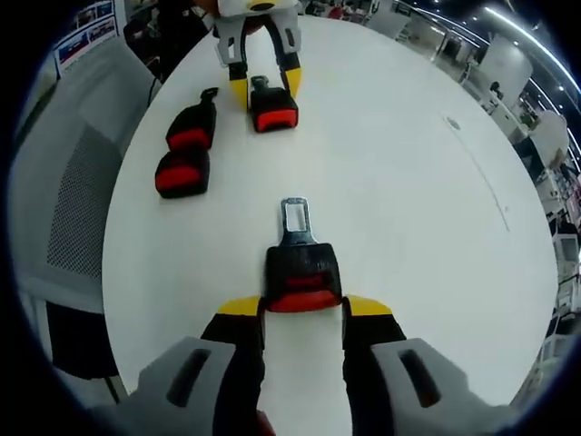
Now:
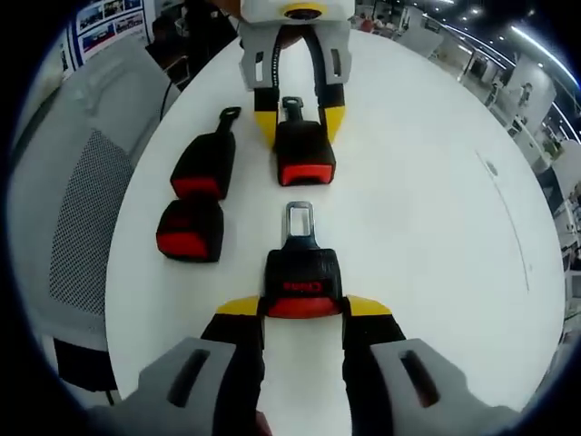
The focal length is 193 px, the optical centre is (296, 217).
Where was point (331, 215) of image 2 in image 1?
[297, 152]
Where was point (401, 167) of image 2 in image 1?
[358, 119]
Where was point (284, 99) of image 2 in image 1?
[253, 78]
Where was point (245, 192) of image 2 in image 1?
[226, 143]
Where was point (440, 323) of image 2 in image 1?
[412, 240]
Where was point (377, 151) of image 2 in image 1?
[336, 109]
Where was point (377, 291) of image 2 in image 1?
[342, 205]
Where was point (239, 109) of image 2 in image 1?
[216, 89]
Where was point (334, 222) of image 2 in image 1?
[300, 157]
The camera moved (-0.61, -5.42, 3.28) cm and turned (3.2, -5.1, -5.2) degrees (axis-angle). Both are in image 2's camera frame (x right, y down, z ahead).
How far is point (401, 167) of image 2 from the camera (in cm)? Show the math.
Same point in image 1: (358, 119)
Lens distortion: too large to triangulate
Estimated depth ≈ 19.8 cm
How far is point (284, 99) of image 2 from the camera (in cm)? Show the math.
Same point in image 1: (253, 78)
Lens distortion: too large to triangulate
Estimated depth ≈ 24.0 cm
